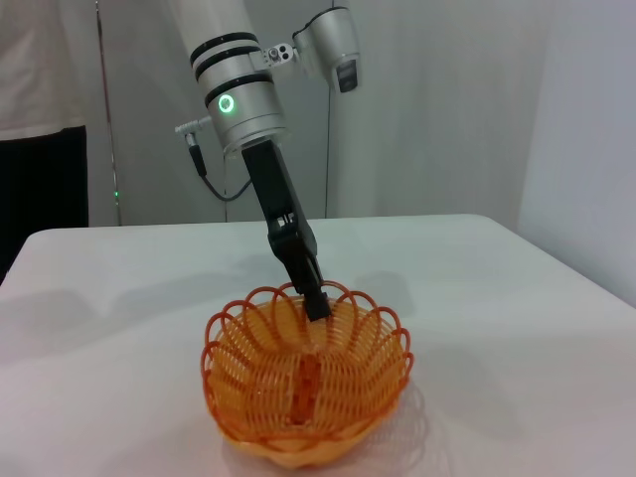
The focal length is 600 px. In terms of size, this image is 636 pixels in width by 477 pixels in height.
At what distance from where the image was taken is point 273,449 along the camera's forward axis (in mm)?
340

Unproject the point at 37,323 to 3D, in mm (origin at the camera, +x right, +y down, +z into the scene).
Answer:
(-244, 71, 516)

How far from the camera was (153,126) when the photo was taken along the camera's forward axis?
1.99 m

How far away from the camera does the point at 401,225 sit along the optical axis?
2.687ft

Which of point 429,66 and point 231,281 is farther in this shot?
point 429,66

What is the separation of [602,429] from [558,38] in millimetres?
547

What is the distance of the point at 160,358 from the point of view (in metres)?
0.48

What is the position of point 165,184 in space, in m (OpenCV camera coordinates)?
(-0.551, -0.193, 2.089)

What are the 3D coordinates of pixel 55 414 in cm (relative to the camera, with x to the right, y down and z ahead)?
(-18.1, 11.8, 40.8)

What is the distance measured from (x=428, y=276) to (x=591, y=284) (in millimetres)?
183

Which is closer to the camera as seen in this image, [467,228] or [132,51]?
[467,228]

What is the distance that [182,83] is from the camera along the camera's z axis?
1966 mm

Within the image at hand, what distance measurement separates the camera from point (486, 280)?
0.66 metres

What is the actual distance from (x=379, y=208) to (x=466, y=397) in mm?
1342

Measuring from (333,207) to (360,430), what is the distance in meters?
1.92

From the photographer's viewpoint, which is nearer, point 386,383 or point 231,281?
point 386,383

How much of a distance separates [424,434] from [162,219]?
6.080 feet

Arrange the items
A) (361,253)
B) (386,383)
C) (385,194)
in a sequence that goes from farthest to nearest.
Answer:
(385,194) → (361,253) → (386,383)

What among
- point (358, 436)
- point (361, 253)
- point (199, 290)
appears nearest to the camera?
point (358, 436)

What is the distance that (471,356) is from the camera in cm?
51.4

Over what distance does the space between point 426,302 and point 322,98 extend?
1707mm

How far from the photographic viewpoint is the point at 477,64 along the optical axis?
117.1 centimetres

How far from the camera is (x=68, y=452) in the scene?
377 millimetres
